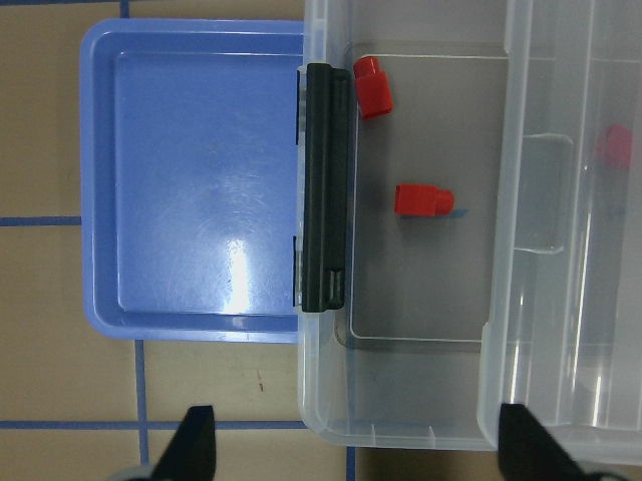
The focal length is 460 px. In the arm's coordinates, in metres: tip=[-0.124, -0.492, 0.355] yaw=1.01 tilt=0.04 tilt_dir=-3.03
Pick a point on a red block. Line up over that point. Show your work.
Red block: at (423, 200)
Going straight down, the gripper lands at: (346, 300)
Error right in the picture ~ 0.081 m
Error up in the picture ~ 0.076 m
Picture right, in the arm's axes = (cos(yaw), sin(yaw)) = (cos(1.01), sin(1.01)) = (0.532, 0.847)
Picture up, in the arm's axes = (-sin(yaw), cos(yaw)) = (-0.847, 0.532)
Move = error right * picture right + error up * picture up = 0.081 * (0.532, 0.847) + 0.076 * (-0.847, 0.532) = (-0.021, 0.109) m
Target = tip + move = (-0.124, -0.492) + (-0.021, 0.109) = (-0.145, -0.383) m
Length of the move = sqrt((-0.021)**2 + 0.109**2) = 0.111 m
Lined up already (within 0.02 m)? 0.111 >= 0.02, so no
